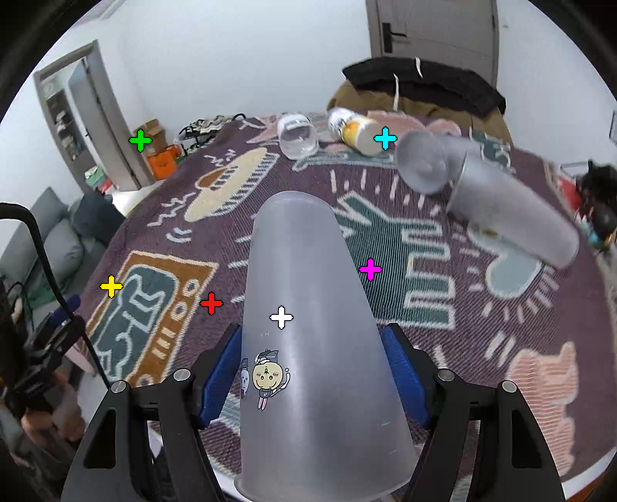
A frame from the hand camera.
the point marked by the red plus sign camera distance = 226 mm.
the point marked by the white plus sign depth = 99 mm.
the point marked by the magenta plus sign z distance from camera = 228 mm.
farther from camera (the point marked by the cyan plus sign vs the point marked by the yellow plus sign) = The point marked by the cyan plus sign.
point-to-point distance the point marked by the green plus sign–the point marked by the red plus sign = 2765 mm.
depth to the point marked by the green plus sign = 1823 mm.
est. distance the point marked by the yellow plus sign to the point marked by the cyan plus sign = 500 mm.
